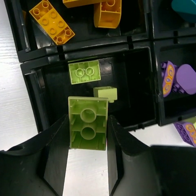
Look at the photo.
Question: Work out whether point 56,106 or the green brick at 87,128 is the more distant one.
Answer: Point 56,106.

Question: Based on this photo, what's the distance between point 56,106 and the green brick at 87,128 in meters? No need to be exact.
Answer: 0.15m.

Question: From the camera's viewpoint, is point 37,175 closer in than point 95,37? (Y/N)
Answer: Y.

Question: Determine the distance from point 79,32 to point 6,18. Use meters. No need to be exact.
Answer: 0.11m.

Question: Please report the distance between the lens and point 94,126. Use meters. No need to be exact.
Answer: 0.13m.

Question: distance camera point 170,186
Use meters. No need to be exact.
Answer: 0.03m.

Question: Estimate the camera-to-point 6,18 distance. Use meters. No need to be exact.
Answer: 0.23m.

